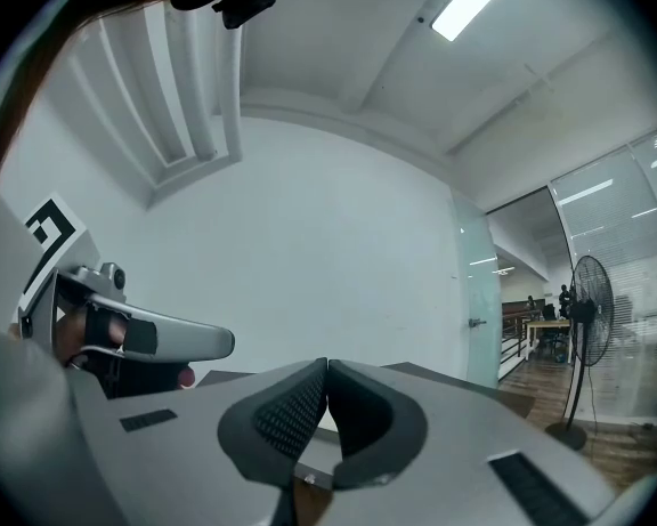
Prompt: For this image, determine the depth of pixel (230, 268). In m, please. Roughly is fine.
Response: 0.86 metres from the camera.

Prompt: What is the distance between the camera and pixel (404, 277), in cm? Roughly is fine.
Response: Somewhere near 123 centimetres.

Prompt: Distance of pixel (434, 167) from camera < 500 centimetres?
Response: Yes.

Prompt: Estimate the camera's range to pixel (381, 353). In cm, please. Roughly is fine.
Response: The camera is 104 centimetres from pixel (381, 353).

